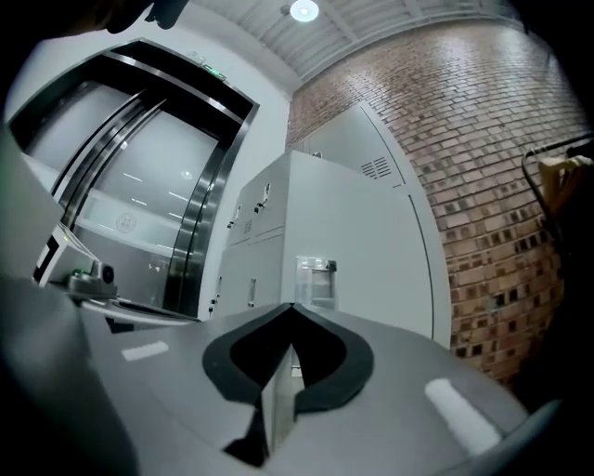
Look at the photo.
Guess how far the surface at 185,185 is from the lens. Answer in centimetres. Answer: Approximately 84.3 centimeters.
Along the viewing direction, how far away is the surface at 229,154, in centimetres? Answer: Approximately 94.2 centimeters.
Which is farther out, the surface at 177,277 or the surface at 390,174? Answer: The surface at 177,277.
Distance of the surface at 168,203 from the lens, in centimetres? Answer: Approximately 73.8 centimeters.
For this image, determine the depth of the surface at 272,124. Answer in centimetres. Answer: Approximately 152.1 centimeters.
How far back from the lens is the surface at 200,227, in centimetres? Answer: Approximately 70.7 centimeters.
What's the as-the-crow-flies distance from the surface at 272,124 to the surface at 229,154, in centimetres? Answer: Approximately 102.2 centimeters.
